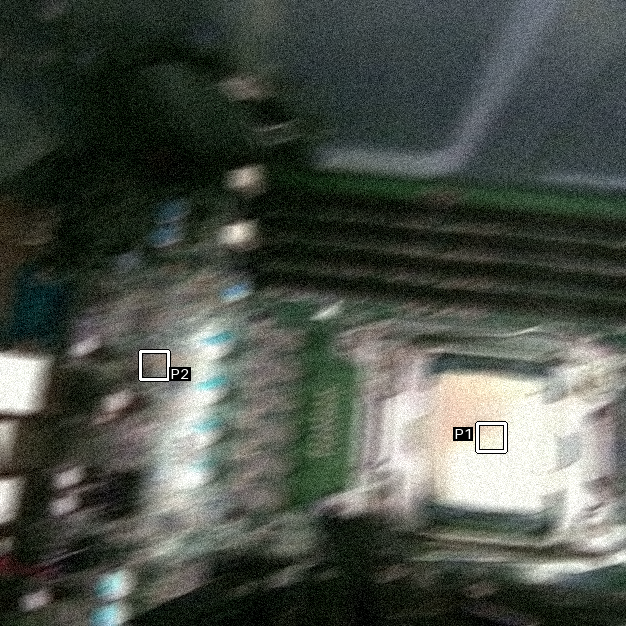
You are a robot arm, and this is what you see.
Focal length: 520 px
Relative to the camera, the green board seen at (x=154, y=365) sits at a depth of 7.1 inches.
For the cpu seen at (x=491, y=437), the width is 1.7 inches.
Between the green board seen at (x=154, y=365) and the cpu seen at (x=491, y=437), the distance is 4.5 inches.
